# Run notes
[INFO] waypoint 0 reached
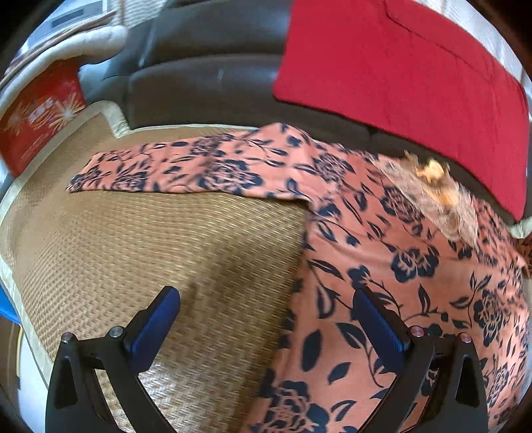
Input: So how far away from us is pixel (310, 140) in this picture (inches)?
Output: 11.3 inches
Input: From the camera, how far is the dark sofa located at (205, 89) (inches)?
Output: 14.2 inches
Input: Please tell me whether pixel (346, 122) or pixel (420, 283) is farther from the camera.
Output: Pixel (346, 122)
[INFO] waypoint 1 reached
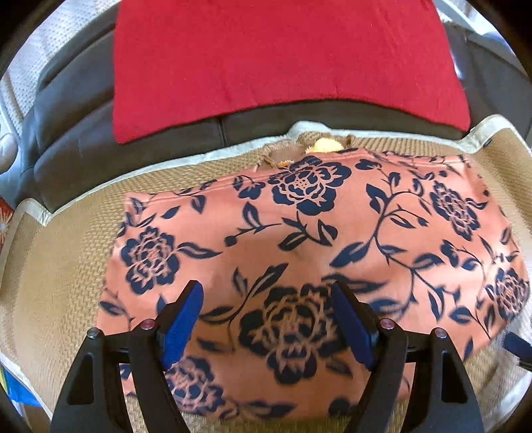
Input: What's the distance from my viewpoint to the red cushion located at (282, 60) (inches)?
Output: 10.7 inches
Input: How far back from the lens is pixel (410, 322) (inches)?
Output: 3.8 inches
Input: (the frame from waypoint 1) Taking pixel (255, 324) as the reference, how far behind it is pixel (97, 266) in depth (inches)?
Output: 2.3 inches
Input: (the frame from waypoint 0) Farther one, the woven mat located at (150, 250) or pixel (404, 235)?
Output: Pixel (404, 235)
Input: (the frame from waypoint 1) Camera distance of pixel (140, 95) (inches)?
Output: 11.1 inches
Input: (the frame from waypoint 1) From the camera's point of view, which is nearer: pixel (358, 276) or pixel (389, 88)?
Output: Pixel (358, 276)
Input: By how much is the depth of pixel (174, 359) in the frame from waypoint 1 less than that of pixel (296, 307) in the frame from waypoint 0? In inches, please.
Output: 3.0 inches
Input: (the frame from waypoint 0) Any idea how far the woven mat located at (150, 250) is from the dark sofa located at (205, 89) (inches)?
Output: 15.0 inches
